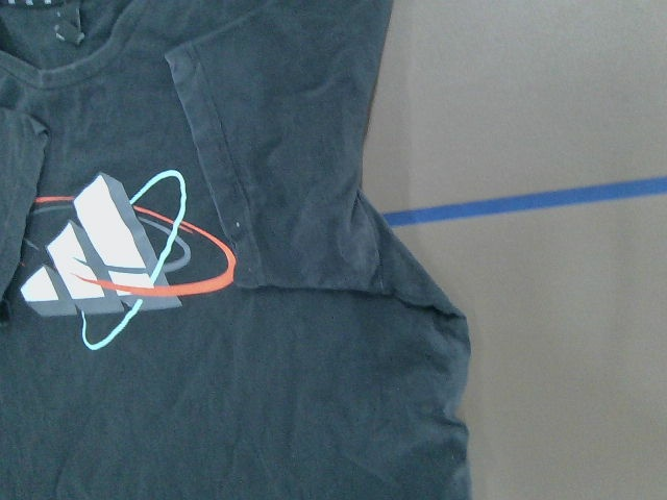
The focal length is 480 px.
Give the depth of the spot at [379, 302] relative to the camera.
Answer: Around 31.9cm
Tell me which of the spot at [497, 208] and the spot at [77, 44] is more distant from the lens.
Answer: The spot at [77, 44]
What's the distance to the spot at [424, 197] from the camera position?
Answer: Around 31.1cm
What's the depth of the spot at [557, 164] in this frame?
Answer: Around 28.6cm
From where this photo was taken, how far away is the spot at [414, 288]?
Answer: Around 31.2cm
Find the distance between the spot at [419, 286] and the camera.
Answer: Around 31.1cm
